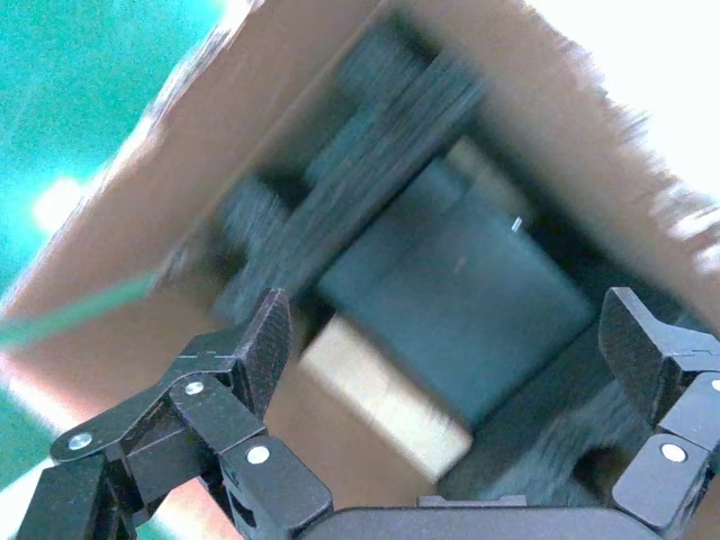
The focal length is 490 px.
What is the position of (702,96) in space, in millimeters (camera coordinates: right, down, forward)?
(252, -128, 336)

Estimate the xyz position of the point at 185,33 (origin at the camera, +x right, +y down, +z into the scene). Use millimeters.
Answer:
(-121, -165, 354)

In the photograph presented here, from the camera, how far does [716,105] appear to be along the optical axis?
13.28 inches

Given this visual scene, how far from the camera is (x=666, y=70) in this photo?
33.3 cm

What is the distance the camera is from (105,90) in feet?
1.217

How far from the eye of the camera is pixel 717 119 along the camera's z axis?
0.340m

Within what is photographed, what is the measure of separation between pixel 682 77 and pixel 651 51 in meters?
0.031

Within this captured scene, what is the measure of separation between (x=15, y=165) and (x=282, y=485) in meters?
0.416

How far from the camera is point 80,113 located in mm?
378

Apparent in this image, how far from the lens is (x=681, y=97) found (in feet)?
1.108

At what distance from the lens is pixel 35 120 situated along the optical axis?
0.382m

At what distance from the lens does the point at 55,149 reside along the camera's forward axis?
0.388 m

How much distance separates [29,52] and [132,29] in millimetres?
75

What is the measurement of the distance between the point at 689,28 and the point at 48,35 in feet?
1.472

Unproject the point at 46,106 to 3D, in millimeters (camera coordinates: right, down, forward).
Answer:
(-227, -119, 378)

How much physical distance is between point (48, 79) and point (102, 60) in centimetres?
4.3

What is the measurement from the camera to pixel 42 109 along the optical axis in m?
0.379

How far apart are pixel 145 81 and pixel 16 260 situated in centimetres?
18.5
